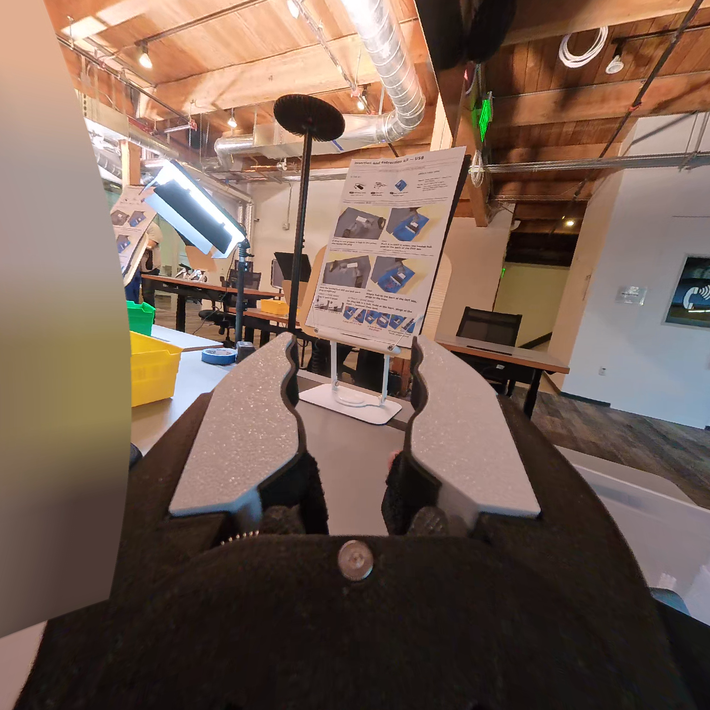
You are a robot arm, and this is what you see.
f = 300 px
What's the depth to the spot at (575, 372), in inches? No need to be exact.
Roughly 159in.

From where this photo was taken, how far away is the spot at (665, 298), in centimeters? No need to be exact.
Depth: 358cm.

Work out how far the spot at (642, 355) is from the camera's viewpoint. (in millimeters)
The camera is 3720mm from the spot at (642, 355).

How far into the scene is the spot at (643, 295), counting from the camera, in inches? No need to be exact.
Roughly 144in.

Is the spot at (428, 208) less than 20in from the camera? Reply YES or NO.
NO.

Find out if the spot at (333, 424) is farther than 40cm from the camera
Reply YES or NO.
YES.

